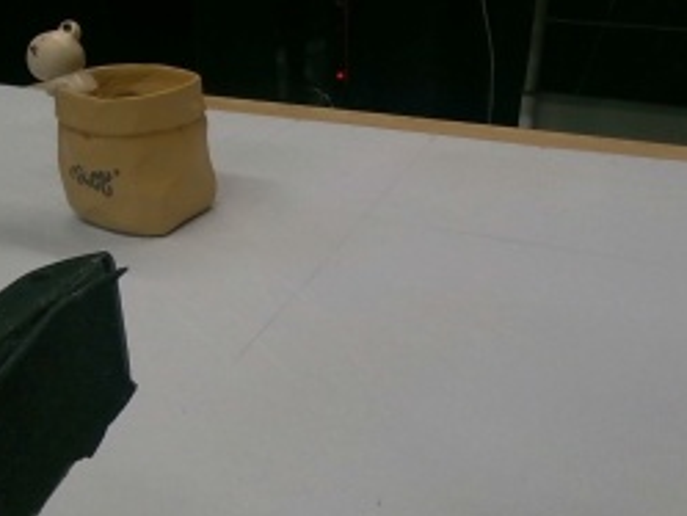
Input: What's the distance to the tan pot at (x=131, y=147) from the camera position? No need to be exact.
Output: 30 cm
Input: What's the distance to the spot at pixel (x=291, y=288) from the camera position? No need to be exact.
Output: 28 cm
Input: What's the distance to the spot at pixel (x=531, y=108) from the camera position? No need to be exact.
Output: 166 cm
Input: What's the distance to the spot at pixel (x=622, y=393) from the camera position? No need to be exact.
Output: 22 cm
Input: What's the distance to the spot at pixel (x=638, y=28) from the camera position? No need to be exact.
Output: 161 cm
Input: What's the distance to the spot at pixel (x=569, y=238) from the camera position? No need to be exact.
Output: 32 cm
